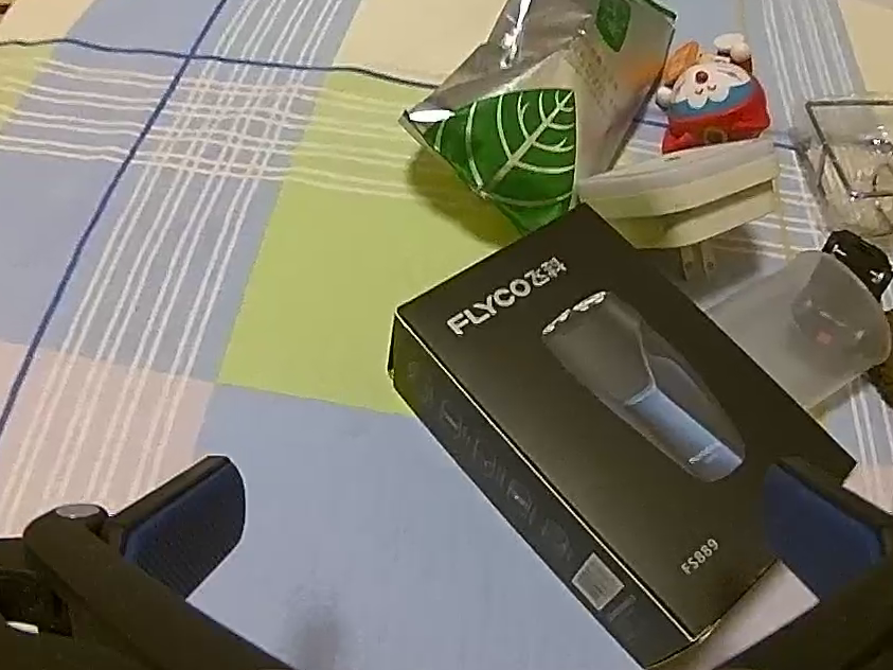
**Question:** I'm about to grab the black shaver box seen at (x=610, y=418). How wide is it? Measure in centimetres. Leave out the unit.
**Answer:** 8.8

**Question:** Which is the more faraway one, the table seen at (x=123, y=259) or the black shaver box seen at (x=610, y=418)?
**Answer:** table

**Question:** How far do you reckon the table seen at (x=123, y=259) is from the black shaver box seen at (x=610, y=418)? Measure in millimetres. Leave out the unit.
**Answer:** 195

